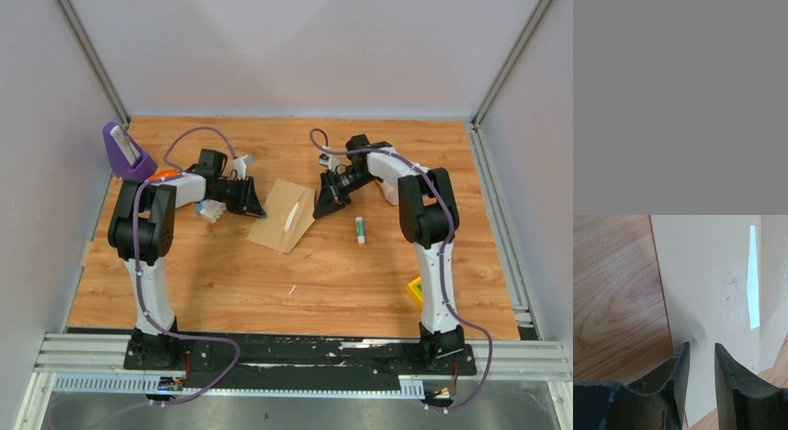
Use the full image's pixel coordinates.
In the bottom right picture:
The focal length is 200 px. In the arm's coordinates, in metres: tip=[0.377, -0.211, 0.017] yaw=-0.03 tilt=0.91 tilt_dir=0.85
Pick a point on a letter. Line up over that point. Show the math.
Letter: pixel (753, 281)
Where the gripper would land: (692, 343)
Error right in the image ≈ 0.072 m
Error up in the image ≈ 0.048 m
Image right, in the arm's axes = (cos(yaw), sin(yaw)) = (cos(-0.03), sin(-0.03)) = (1.000, -0.030)
Image up, in the arm's axes = (-sin(yaw), cos(yaw)) = (0.030, 1.000)
Move = error right × image right + error up × image up = 0.072 × (1.000, -0.030) + 0.048 × (0.030, 1.000) = (0.073, 0.046) m
Target = tip + move = (0.377, -0.211) + (0.073, 0.046) = (0.450, -0.165) m
Length of the move = √(0.073² + 0.046²) = 0.086 m
Lined up before the move (within 0.02 m)? 0.086 ≥ 0.02, so no
